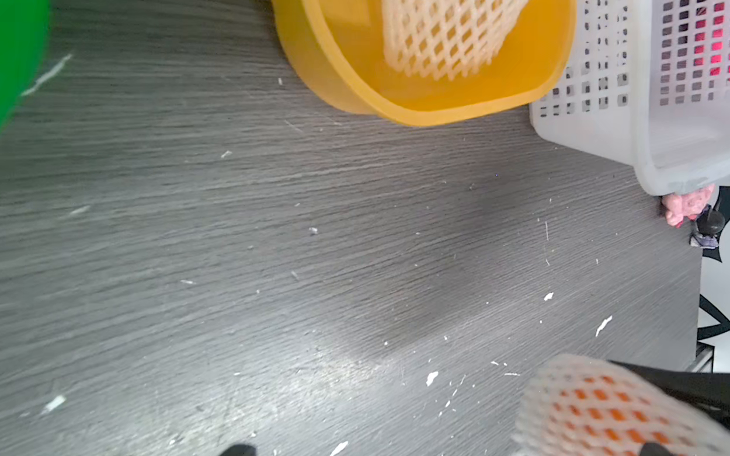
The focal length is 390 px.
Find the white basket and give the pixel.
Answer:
(704,159)

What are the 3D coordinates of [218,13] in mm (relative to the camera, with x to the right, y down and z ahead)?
(-61, -87, 189)

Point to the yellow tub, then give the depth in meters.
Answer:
[327, 68], 0.154 meters

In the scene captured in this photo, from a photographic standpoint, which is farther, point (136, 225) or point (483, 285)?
point (483, 285)

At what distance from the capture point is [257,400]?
21.1 centimetres

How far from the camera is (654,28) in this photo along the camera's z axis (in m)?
0.35

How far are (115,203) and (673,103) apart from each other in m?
0.46

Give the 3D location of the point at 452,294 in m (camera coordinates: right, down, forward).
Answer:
(0.063, 0.044, 0.269)

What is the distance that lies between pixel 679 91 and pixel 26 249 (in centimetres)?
48.9

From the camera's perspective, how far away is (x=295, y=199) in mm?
211

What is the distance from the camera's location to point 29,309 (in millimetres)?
169

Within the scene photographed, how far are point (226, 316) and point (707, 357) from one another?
29.04 inches

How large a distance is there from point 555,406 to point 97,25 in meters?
0.24

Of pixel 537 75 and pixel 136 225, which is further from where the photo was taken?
pixel 537 75

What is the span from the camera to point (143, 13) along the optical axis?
0.18m

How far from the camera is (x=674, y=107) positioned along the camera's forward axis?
0.35m

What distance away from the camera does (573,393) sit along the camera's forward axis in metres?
0.16

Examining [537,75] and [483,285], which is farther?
[483,285]

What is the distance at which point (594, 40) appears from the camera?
0.21 meters
